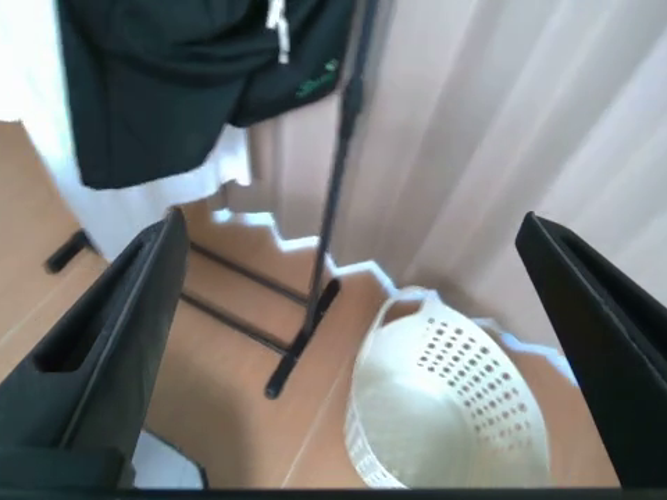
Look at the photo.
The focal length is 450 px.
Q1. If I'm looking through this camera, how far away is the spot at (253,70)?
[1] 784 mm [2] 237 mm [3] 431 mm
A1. [1]

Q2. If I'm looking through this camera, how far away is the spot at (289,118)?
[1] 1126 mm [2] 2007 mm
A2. [1]

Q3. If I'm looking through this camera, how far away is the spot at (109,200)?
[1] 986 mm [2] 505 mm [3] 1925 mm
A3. [1]

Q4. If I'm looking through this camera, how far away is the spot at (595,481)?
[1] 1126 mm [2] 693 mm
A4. [1]

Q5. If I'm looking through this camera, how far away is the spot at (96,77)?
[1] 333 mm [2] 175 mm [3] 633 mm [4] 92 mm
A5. [3]

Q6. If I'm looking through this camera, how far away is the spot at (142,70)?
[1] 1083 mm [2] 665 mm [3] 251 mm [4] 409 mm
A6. [2]

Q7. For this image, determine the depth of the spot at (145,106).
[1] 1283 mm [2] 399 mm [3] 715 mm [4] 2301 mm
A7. [3]

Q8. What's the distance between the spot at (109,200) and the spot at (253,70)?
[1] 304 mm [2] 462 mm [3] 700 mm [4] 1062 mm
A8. [2]

